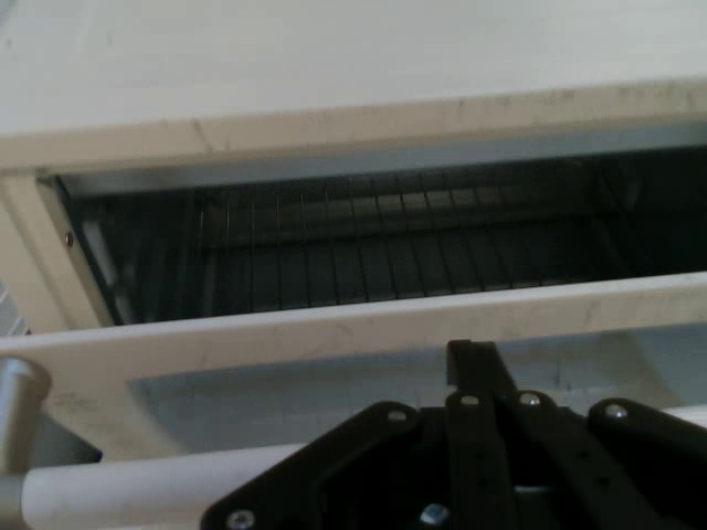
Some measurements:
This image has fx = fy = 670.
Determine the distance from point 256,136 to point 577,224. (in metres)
0.383 m
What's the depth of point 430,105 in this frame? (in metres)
0.253 m
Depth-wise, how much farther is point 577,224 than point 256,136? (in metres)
0.310 m
